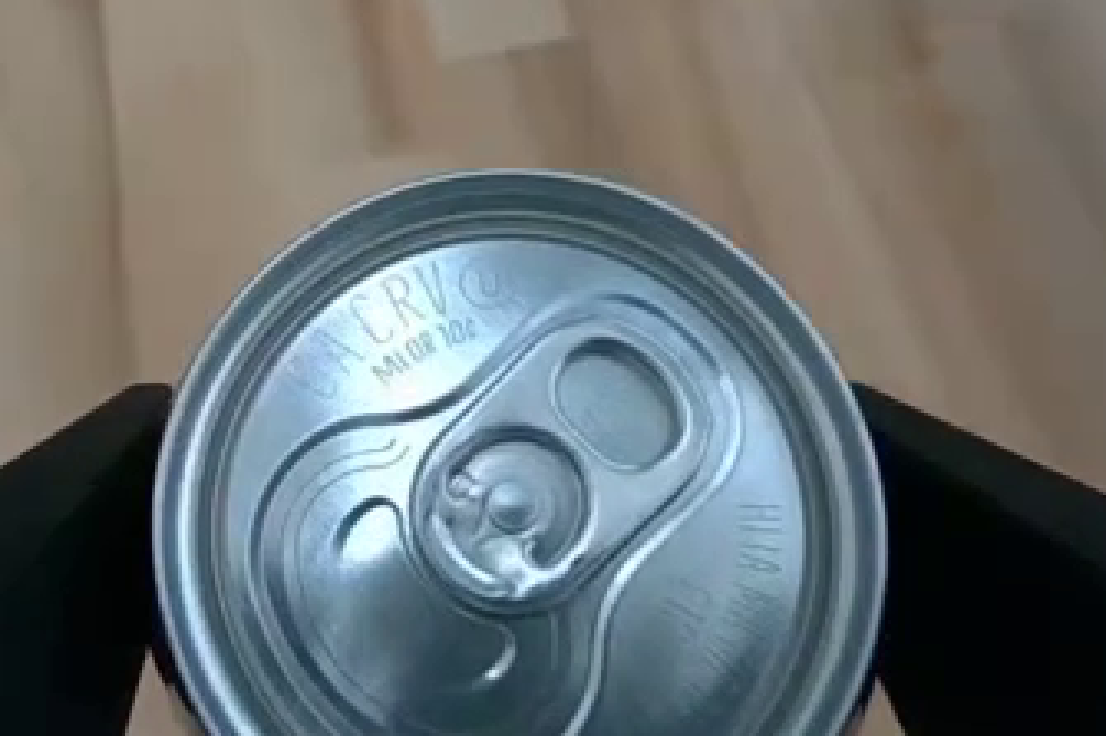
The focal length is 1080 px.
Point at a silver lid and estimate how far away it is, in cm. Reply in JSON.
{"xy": [523, 526], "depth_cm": 7.8}
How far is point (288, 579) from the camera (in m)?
0.079
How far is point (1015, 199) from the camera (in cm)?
28.5
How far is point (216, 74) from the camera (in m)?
0.307
